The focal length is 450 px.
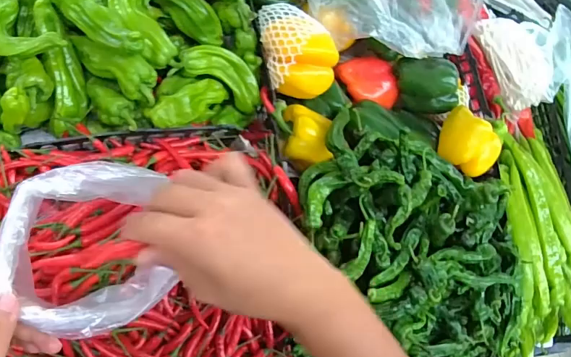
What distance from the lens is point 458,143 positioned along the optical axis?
0.647 metres

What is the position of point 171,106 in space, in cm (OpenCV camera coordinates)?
(-12.5, -8.4, 50.0)

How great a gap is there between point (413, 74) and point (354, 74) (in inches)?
3.79

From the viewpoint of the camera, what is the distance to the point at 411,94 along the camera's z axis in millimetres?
694

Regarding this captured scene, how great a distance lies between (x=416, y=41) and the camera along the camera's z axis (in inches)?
24.81

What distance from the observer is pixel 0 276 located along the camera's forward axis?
0.254m

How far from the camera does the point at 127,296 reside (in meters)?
0.333

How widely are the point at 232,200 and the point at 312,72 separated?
0.332m

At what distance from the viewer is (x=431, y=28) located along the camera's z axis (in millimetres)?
682

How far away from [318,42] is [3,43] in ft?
1.230

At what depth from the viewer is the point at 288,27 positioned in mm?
557

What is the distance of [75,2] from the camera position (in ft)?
1.506

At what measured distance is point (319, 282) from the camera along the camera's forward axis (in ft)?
0.947

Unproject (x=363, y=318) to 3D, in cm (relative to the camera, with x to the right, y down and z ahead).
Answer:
(5.8, 9.3, 30.1)

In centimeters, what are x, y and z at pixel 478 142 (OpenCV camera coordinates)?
(30.3, -7.1, 64.6)
